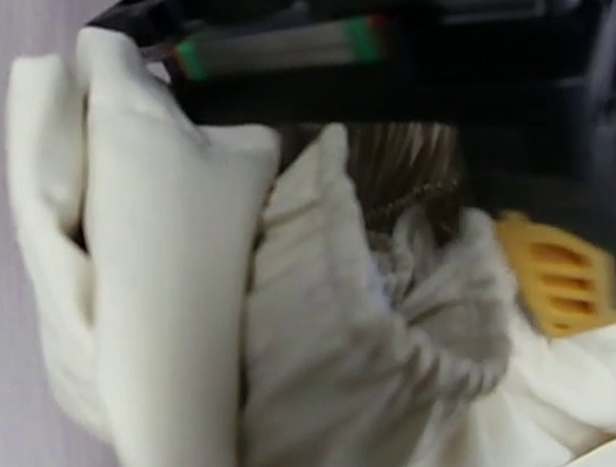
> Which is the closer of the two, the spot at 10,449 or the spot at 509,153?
the spot at 509,153
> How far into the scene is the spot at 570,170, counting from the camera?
roughly 7 centimeters
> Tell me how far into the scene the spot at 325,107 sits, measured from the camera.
roughly 8 centimeters
